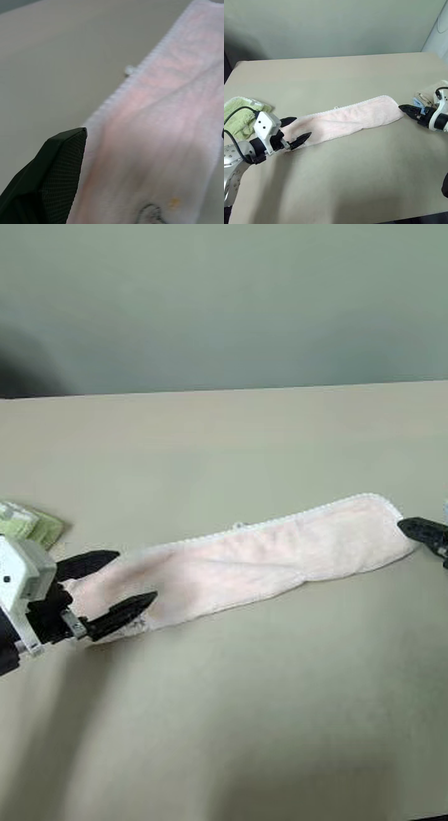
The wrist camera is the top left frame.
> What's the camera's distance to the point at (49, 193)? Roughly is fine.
In this image, the depth of the point at (49, 193) is roughly 6 centimetres.
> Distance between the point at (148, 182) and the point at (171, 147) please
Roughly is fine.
Straight-line distance, the point at (148, 182) to the point at (171, 147): 4 centimetres.
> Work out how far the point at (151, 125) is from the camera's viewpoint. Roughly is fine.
The point at (151, 125) lies at roughly 19 centimetres from the camera.
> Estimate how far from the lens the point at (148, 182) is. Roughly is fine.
In this image, the depth of the point at (148, 182) is roughly 16 centimetres.
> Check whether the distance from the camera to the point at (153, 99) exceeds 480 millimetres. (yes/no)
No.
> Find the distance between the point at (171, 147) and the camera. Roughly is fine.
From where the picture was taken, the point at (171, 147) is about 17 centimetres away.
